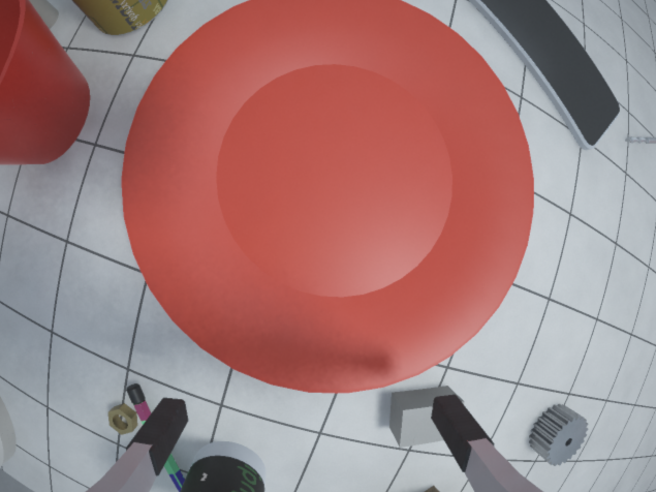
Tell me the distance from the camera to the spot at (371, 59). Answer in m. 0.166 metres
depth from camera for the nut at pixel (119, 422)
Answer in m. 0.159 metres
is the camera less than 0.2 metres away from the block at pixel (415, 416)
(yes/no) yes
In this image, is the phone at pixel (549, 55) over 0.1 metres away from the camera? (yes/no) yes
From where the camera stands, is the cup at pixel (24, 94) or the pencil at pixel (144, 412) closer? the cup
